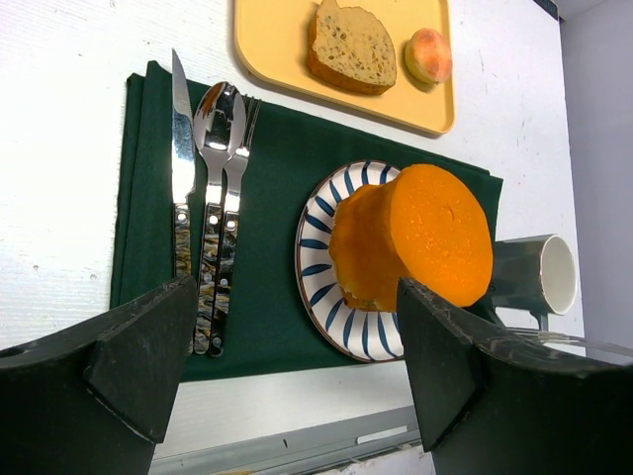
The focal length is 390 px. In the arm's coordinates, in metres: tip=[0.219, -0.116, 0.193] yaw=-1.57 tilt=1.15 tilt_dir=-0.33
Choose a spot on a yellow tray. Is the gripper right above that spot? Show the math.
Yellow tray: pixel (271, 27)
Going straight down, the gripper lands at: (164, 293)
Offset right in the picture ≈ 0.081 m
Offset up in the picture ≈ 0.256 m
Picture right, in the arm's axes = (cos(yaw), sin(yaw)) = (cos(-1.57), sin(-1.57)) = (0.001, -1.000)
Picture up, in the arm's axes = (-sin(yaw), cos(yaw)) = (1.000, 0.001)
Move = offset right × picture right + offset up × picture up = 0.081 × (0.001, -1.000) + 0.256 × (1.000, 0.001) = (0.256, -0.081) m
Target = tip + move = (0.219, -0.116) + (0.256, -0.081) = (0.475, -0.197) m
Length of the move = √(0.256² + (-0.081)²) = 0.269 m
Lined up (within 0.02 m)? 0.269 ≥ 0.02, so no
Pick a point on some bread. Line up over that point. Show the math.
Bread: pixel (350, 53)
Going straight down, the gripper lands at: (164, 293)
Offset right in the picture ≈ 0.159 m
Offset up in the picture ≈ 0.244 m
Picture right, in the arm's axes = (cos(yaw), sin(yaw)) = (cos(-1.57), sin(-1.57)) = (0.001, -1.000)
Picture up, in the arm's axes = (-sin(yaw), cos(yaw)) = (1.000, 0.001)
Move = offset right × picture right + offset up × picture up = 0.159 × (0.001, -1.000) + 0.244 × (1.000, 0.001) = (0.244, -0.159) m
Target = tip + move = (0.219, -0.116) + (0.244, -0.159) = (0.463, -0.275) m
Length of the move = √(0.244² + (-0.159)²) = 0.291 m
Lined up before moving (within 0.02 m)? 0.291 ≥ 0.02, so no
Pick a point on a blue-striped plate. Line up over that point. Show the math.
Blue-striped plate: pixel (366, 335)
Going straight down, the gripper lands at: (164, 293)
Offset right in the picture ≈ 0.191 m
Offset up in the picture ≈ -0.038 m
Picture right, in the arm's axes = (cos(yaw), sin(yaw)) = (cos(-1.57), sin(-1.57)) = (0.001, -1.000)
Picture up, in the arm's axes = (-sin(yaw), cos(yaw)) = (1.000, 0.001)
Move = offset right × picture right + offset up × picture up = 0.191 × (0.001, -1.000) + (-0.038) × (1.000, 0.001) = (-0.038, -0.191) m
Target = tip + move = (0.219, -0.116) + (-0.038, -0.191) = (0.181, -0.307) m
Length of the move = √((-0.038)² + (-0.191)²) = 0.195 m
Lined up before moving (within 0.02 m)? 0.195 ≥ 0.02, so no
